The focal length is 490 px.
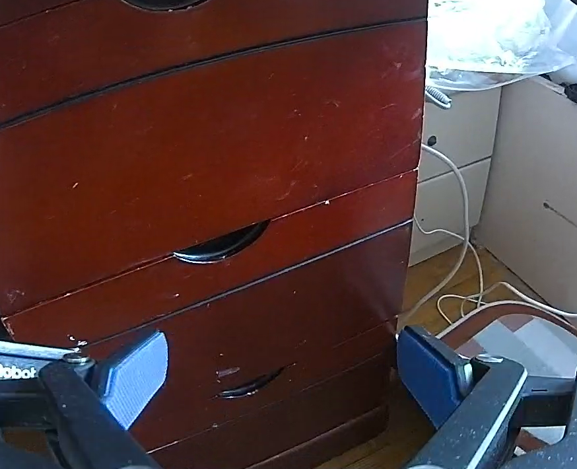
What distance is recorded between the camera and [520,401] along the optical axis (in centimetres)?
8.2

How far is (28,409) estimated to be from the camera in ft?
0.254

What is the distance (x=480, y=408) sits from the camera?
74 mm

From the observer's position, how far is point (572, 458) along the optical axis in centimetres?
5.7

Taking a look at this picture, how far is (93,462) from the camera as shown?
0.191 ft

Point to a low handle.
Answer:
[254, 384]

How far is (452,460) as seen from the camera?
61 millimetres

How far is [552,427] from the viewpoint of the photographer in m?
0.081

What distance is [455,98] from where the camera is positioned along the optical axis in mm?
843
